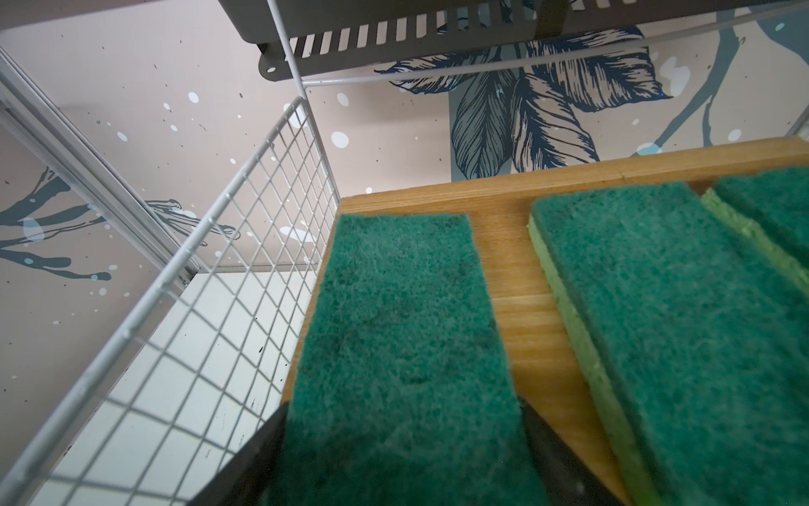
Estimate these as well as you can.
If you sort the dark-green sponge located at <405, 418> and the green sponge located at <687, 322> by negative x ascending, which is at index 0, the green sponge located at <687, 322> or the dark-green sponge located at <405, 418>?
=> the green sponge
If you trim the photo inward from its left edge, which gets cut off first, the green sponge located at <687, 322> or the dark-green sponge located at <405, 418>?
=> the dark-green sponge
